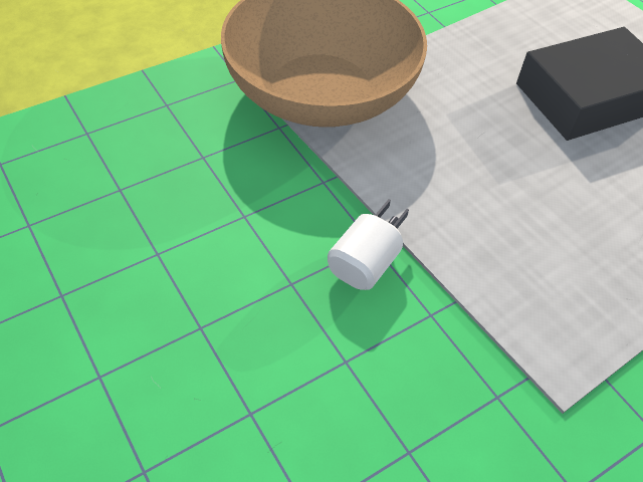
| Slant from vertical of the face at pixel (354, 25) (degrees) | 42 degrees |
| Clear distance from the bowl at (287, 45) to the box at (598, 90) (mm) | 78 millimeters |
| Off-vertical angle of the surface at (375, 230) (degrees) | 90 degrees |
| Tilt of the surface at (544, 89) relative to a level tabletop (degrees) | 90 degrees |
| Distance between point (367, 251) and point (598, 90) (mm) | 213 millimeters |
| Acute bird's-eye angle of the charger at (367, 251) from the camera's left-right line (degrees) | 56 degrees |
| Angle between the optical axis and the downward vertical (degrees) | 37 degrees |
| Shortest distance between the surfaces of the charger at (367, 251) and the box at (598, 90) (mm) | 146 millimeters |
